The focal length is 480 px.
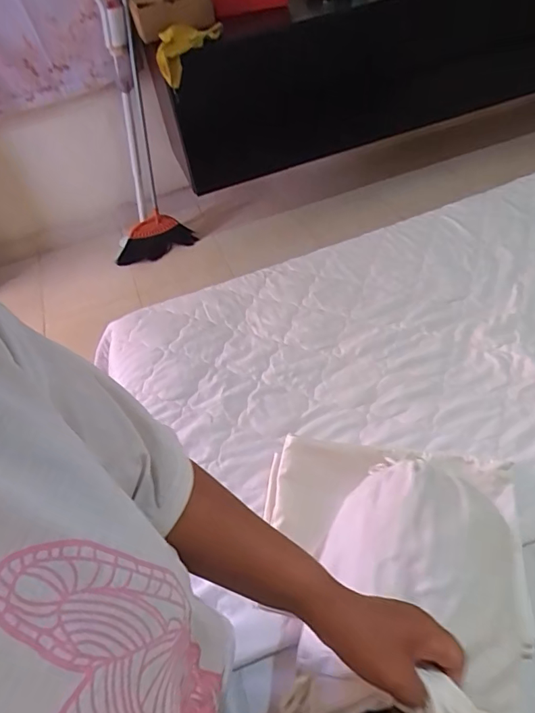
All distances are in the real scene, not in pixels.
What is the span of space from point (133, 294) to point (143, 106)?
2.412 ft

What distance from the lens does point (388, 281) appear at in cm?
110.3

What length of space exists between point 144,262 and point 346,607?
1.912 meters

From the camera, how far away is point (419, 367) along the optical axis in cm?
93.3

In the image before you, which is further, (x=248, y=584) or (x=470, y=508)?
(x=470, y=508)

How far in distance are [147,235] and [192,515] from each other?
6.054ft

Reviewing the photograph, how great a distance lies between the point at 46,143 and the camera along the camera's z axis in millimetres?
1791

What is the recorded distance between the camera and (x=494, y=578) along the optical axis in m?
0.470

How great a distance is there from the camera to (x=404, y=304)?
3.422ft

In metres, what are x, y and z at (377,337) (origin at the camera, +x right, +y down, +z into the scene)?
(0.224, -0.038, 0.984)

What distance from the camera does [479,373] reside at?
0.920m

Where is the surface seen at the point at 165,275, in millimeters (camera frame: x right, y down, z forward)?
(-448, -356, 2122)

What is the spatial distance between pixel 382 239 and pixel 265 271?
31.5 cm

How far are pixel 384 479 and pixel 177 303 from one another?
0.669 meters

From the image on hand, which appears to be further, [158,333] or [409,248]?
[409,248]

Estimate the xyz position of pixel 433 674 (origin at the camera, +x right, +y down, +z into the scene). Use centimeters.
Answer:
(12.9, 24.7, 37.6)

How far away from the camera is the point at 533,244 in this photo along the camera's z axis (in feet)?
3.900

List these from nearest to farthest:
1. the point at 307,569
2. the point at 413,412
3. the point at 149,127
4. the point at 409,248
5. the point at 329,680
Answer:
1. the point at 307,569
2. the point at 329,680
3. the point at 413,412
4. the point at 409,248
5. the point at 149,127

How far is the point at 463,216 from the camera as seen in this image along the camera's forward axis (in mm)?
1226

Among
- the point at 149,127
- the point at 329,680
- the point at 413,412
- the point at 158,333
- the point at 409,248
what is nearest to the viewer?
the point at 329,680

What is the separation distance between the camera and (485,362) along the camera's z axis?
3.053 ft

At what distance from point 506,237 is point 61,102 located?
1542mm

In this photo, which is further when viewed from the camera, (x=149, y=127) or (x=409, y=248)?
(x=149, y=127)
